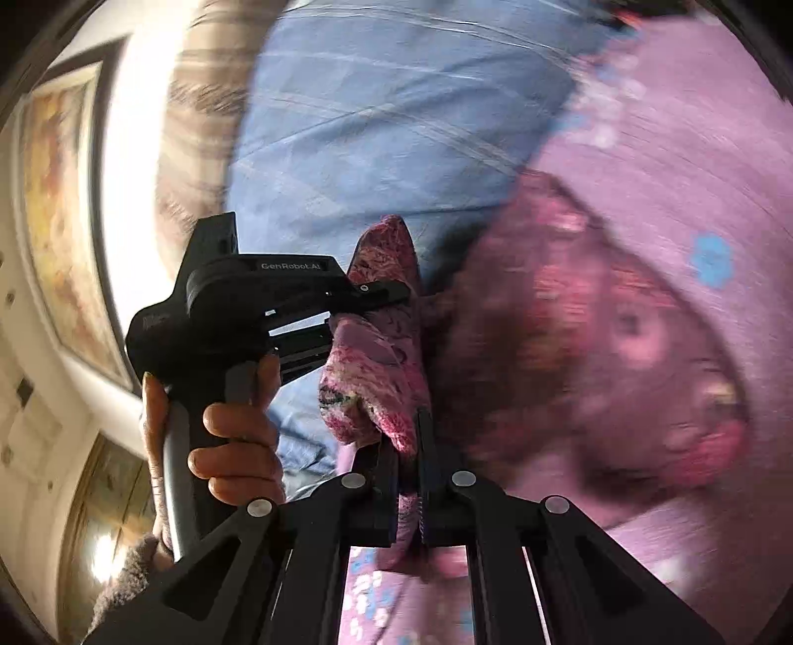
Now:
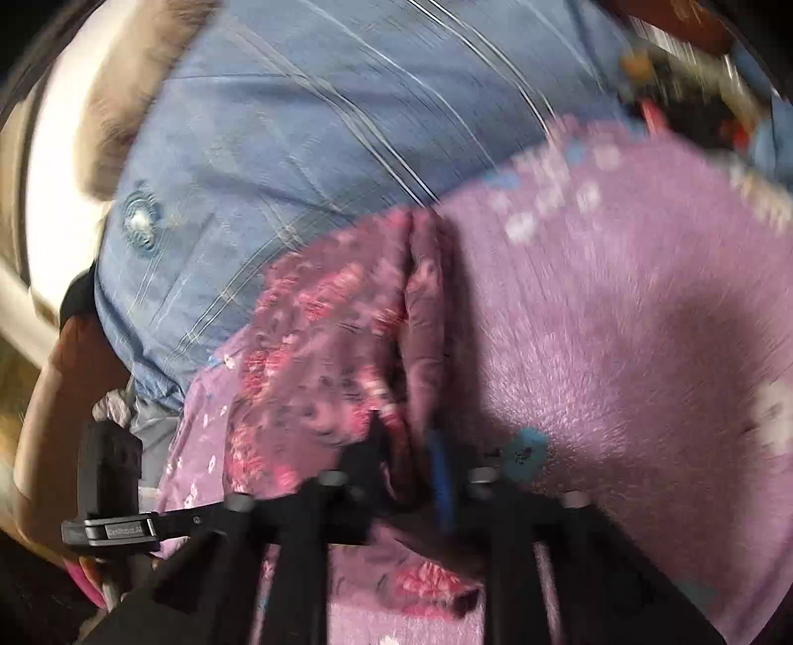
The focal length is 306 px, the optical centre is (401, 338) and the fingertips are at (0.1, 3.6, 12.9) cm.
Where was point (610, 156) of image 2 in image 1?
[630, 60]
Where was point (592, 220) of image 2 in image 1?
[648, 99]
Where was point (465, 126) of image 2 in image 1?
[518, 95]
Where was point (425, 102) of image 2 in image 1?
[476, 90]
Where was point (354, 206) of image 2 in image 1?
[458, 199]
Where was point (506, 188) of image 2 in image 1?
[574, 125]
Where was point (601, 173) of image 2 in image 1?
[632, 72]
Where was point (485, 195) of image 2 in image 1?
[562, 139]
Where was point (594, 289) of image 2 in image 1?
[678, 129]
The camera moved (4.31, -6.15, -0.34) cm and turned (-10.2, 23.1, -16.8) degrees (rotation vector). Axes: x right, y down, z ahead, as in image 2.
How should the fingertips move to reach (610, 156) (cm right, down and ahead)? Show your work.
Match in image 1: (630, 60)
Lens distortion: too large to triangulate
Estimated depth ≈ 15.2 cm
Right of the camera ≈ 15.0 cm
Down from the camera ≈ -13.1 cm
From the fingertips = (right, down, depth) − fingertips = (15.0, -13.1, 15.2) − (0.1, 3.6, 12.9) = (14.9, -16.7, 2.3) cm
Would closing now pinch that exact spot? no
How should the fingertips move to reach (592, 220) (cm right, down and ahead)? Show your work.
Match in image 1: (648, 99)
Lens distortion: too large to triangulate
Estimated depth ≈ 13.9 cm
Right of the camera ≈ 10.8 cm
Down from the camera ≈ -6.7 cm
From the fingertips = (right, down, depth) − fingertips = (10.8, -6.7, 13.9) − (0.1, 3.6, 12.9) = (10.7, -10.3, 1.0) cm
Would closing now pinch that exact spot? no
